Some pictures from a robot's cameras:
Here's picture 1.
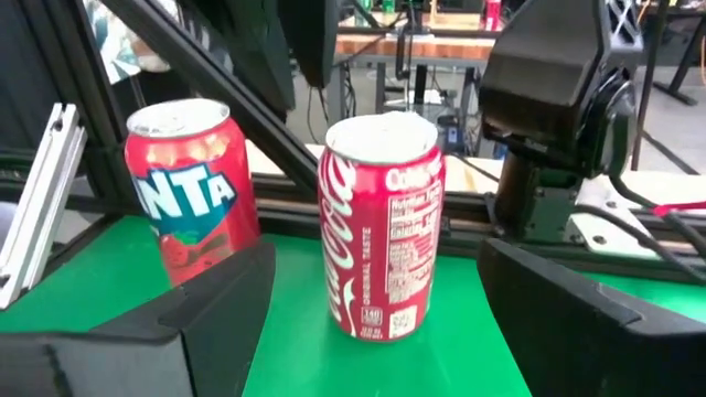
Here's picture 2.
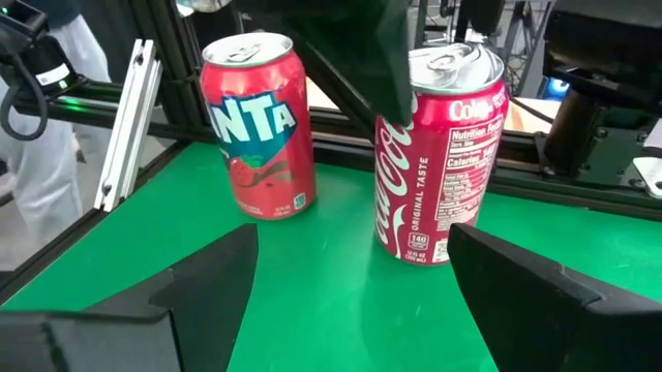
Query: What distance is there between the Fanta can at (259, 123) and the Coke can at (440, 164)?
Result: 10.5 cm
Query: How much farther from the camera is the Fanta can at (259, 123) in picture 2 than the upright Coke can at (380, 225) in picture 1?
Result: 3.4 cm
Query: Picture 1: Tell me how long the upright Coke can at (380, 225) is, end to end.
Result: 12.9 cm
